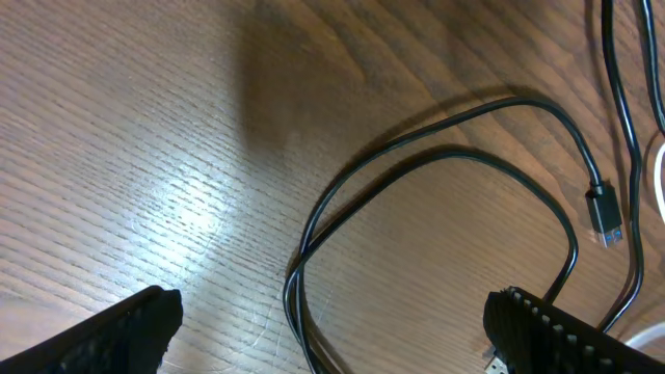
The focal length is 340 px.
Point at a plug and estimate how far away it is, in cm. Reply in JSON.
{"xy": [601, 195], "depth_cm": 20.0}
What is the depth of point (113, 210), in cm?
16.6
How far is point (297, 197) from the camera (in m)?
0.178
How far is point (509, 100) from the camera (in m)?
0.177
